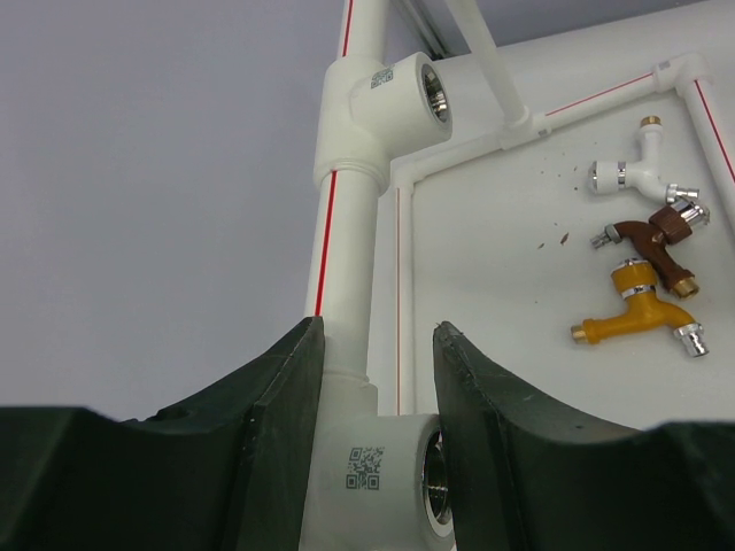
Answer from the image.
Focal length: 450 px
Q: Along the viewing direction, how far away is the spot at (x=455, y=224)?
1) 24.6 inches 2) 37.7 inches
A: 1
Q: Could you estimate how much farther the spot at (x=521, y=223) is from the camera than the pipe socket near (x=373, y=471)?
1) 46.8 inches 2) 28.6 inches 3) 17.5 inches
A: 3
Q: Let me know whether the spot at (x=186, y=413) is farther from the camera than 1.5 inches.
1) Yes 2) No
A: 1
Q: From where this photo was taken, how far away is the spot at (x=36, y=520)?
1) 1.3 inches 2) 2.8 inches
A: 1
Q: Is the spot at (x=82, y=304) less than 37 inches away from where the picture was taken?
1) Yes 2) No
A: 1
